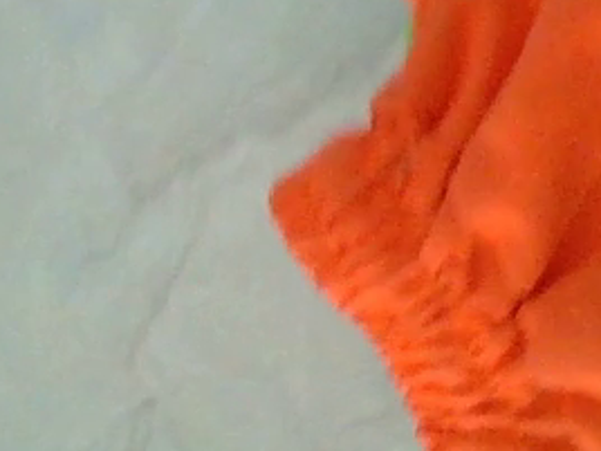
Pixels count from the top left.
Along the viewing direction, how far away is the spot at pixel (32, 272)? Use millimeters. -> 385 millimeters
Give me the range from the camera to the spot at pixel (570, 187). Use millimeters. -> 148 millimeters
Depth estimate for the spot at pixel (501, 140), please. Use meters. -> 0.152 meters
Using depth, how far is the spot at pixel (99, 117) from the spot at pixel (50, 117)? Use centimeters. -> 2.8 centimeters
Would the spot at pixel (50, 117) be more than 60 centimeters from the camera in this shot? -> no
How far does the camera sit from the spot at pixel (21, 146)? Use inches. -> 15.1 inches
